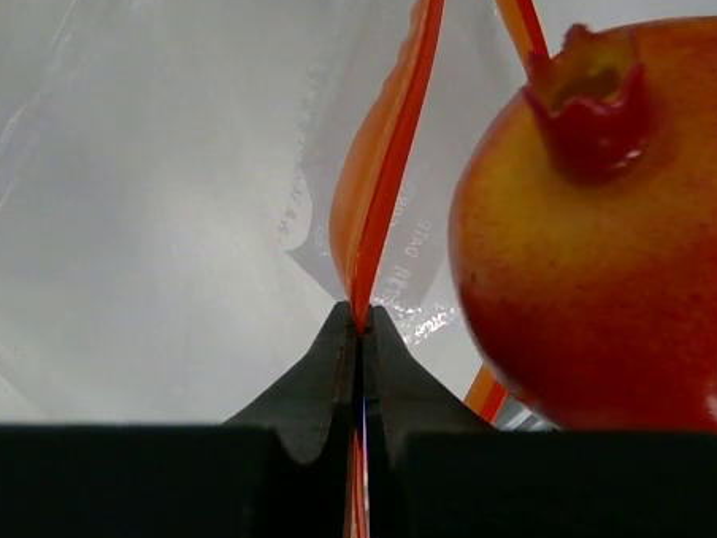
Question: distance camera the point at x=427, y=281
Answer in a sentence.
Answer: The camera is 40.4 centimeters from the point at x=427, y=281.

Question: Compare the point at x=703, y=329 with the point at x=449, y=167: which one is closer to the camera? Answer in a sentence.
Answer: It looks like the point at x=703, y=329 is nearer.

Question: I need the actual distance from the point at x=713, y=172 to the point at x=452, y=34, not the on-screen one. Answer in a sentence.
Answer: I get 31.4 centimeters.

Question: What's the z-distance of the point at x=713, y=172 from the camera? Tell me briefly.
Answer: Around 7.9 centimeters.

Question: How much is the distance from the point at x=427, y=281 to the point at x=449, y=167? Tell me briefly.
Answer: Approximately 7.5 centimeters.

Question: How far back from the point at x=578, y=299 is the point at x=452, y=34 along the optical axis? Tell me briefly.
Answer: 27.6 centimeters.

